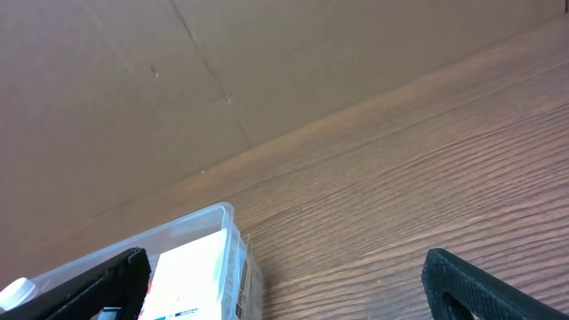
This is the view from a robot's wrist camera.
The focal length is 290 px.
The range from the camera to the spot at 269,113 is 0.605 metres.
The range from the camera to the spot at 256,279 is 0.304 metres.
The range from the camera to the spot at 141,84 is 0.564 metres.
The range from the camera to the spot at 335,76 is 0.574 metres.
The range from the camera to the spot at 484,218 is 0.275 metres.
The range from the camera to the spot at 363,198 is 0.369 metres.
